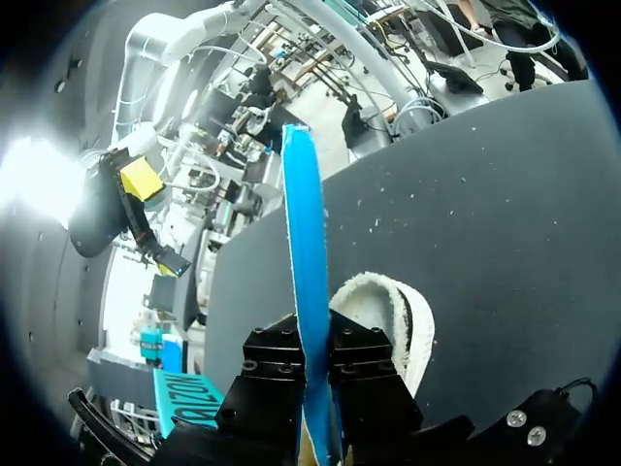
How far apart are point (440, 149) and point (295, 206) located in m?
0.182

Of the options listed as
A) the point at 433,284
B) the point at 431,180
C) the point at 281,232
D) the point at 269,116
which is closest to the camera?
the point at 433,284

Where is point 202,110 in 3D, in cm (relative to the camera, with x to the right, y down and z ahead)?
(-116.3, -131.0, 154.1)

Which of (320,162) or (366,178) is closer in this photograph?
(366,178)

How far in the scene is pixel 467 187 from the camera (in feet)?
0.448

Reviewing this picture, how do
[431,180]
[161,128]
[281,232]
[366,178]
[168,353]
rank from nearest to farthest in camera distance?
[431,180]
[366,178]
[281,232]
[168,353]
[161,128]

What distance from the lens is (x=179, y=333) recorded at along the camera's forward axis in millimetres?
1023

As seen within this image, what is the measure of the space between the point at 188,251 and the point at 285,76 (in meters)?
3.493

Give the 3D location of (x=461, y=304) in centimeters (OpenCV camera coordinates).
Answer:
(10.5, 4.7, 11.7)

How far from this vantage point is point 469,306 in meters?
0.111

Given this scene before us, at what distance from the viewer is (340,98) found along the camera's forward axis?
1.023 meters

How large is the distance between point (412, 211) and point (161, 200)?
1.464 feet

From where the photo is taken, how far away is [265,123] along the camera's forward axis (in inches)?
68.38

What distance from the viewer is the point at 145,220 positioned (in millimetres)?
185

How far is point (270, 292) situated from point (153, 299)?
6.554 feet

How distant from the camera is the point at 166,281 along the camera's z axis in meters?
1.644

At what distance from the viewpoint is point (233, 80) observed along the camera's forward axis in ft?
11.560

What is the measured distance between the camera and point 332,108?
2.028 metres

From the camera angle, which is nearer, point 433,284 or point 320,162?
point 433,284

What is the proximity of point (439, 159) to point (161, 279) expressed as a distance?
228.4 cm

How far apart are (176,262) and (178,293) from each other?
1.553 meters

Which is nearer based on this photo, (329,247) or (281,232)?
(329,247)

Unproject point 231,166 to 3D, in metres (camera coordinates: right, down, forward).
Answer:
(-0.902, -0.767, 1.944)
